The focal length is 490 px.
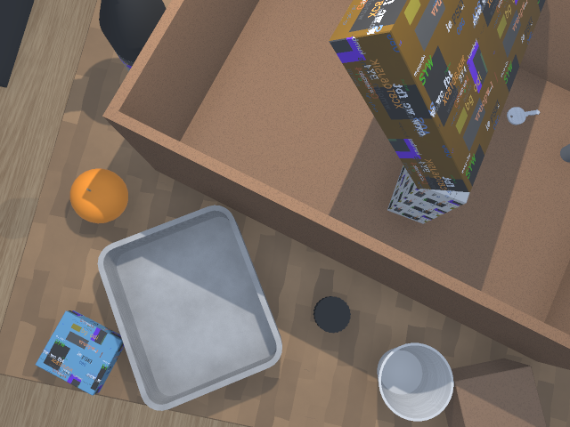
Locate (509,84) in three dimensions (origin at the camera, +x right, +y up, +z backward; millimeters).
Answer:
(239, 137, -522)

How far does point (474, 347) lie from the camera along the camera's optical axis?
0.682 m

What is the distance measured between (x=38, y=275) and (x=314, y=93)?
1.553ft

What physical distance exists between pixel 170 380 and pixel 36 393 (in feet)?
3.381

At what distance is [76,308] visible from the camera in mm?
682

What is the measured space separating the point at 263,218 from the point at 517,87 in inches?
17.19

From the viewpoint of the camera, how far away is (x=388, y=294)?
0.692 meters

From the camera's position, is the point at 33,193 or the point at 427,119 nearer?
the point at 427,119

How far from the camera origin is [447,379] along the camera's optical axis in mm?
607

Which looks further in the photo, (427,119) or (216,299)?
(216,299)

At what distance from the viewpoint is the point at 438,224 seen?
0.706 metres

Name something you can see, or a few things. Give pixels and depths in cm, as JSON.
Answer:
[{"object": "cup", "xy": [415, 382], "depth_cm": 66.9}, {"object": "box", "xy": [81, 352], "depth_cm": 64.5}, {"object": "bin", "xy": [189, 307], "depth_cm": 68.2}, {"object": "cap", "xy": [331, 314], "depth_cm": 65.8}]

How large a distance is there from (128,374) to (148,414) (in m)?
0.891

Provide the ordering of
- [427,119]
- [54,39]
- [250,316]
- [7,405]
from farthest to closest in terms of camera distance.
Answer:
[54,39] → [7,405] → [250,316] → [427,119]

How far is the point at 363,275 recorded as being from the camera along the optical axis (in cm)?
69.5

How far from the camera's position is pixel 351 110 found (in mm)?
732

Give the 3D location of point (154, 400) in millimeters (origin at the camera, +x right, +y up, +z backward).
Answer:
(-164, -236, -619)

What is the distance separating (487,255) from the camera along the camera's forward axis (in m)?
0.700
